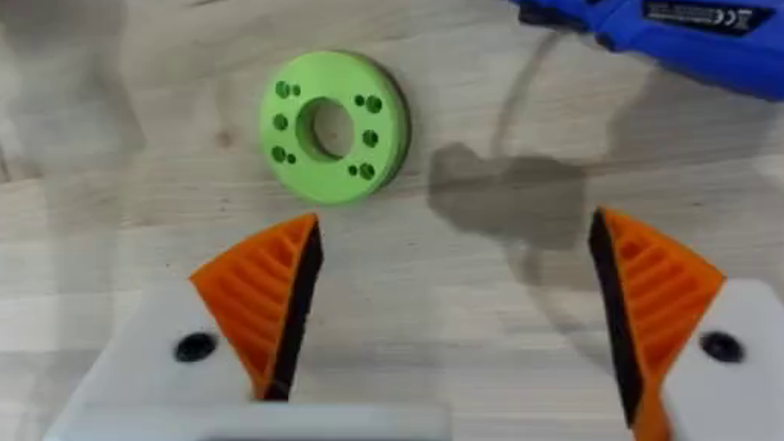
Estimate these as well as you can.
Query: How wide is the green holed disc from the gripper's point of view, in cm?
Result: 9 centimetres.
